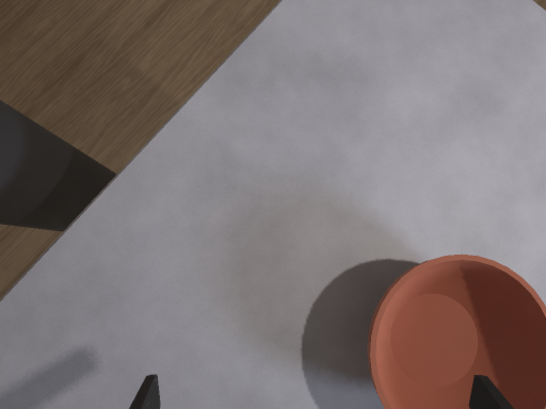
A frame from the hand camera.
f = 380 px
Estimate the camera's range to the bowl located at (458, 336). 23.4 centimeters
From where this photo was taken, how far away is the spot at pixel (107, 147)? 106.9 centimeters
What's the z-distance of the spot at pixel (494, 48) from the camera? 26.6 centimeters
The spot at pixel (129, 13) is how far from the camera? 112.5 centimeters
How much depth separates the spot at pixel (199, 199) from the spot at pixel (175, 0)? 90.4 centimeters
What's the camera's distance to the spot at pixel (6, 76)? 107.3 centimeters
distance camera the spot at pixel (93, 22) 111.2 centimeters
